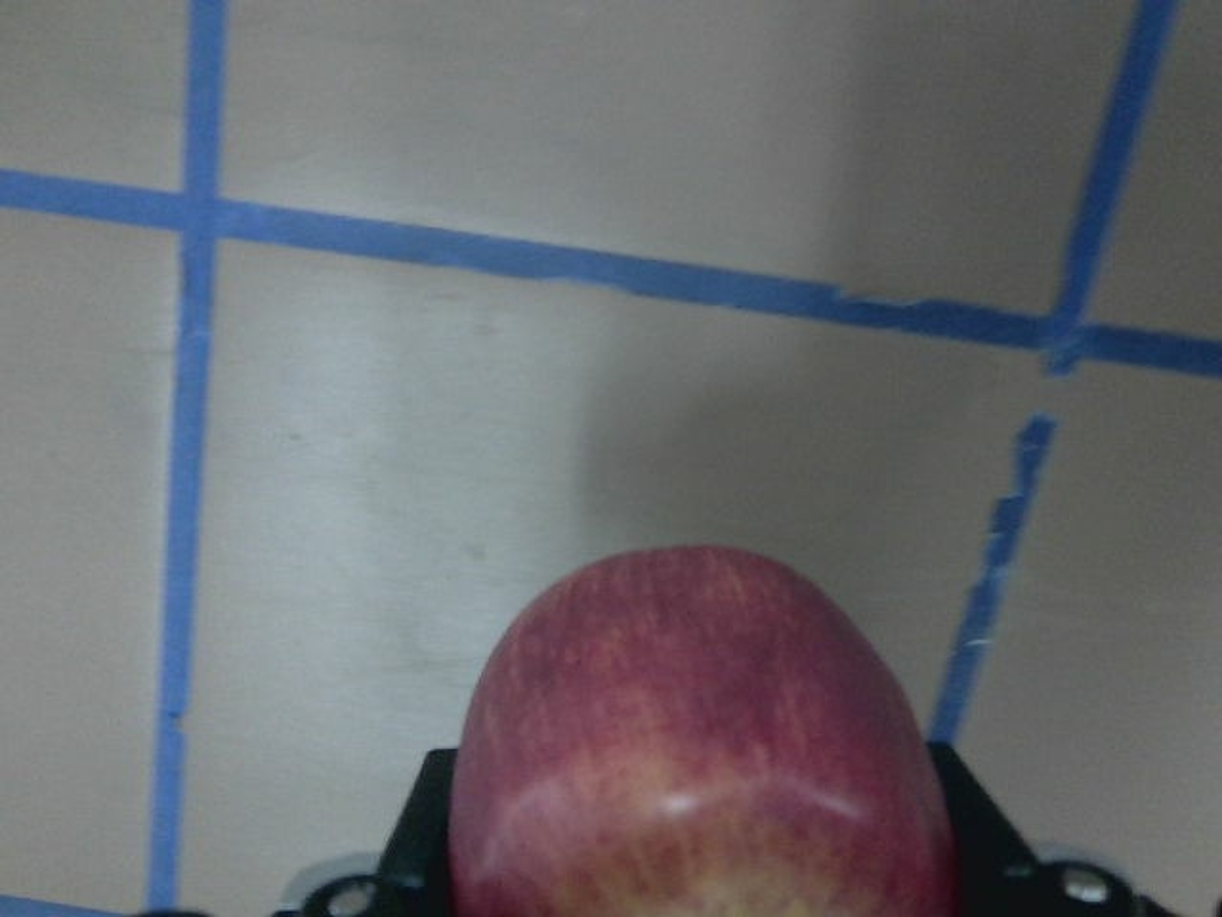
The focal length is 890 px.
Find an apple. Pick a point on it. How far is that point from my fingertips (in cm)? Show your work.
Where the fingertips would meet: at (684, 779), depth ≈ 16.0 cm
Apple: at (694, 744), depth ≈ 11.8 cm
Ahead = object depth - fingertip depth = 11.8 - 16.0 = -4.2 cm
Right of the fingertips ≈ -0.2 cm
Down from the fingertips ≈ -2.0 cm
Straight-line distance = √(ahead² + right² + down²) = √((-4.2)² + (-0.2)² + (-2.0)²) = 4.7 cm
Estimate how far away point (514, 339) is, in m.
0.246
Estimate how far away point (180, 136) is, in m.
0.233
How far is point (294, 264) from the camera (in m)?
0.241
